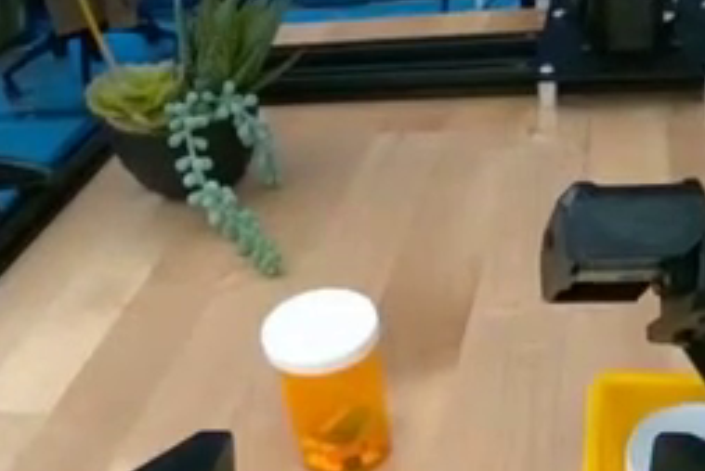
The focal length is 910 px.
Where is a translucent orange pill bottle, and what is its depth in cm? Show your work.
Location: (321, 324)
Edge pixels: (281, 388), (384, 377)
Size in the image = sqrt((384 - 281)^2 + (388 - 377)^2) = 104 px
Physical size: about 4.0 cm
Depth = focal length * physical size / size in the image = 910 * 4.0 / 104 = 35.0 cm
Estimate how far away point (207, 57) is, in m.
0.550
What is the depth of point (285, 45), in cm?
75.3
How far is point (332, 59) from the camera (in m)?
0.713
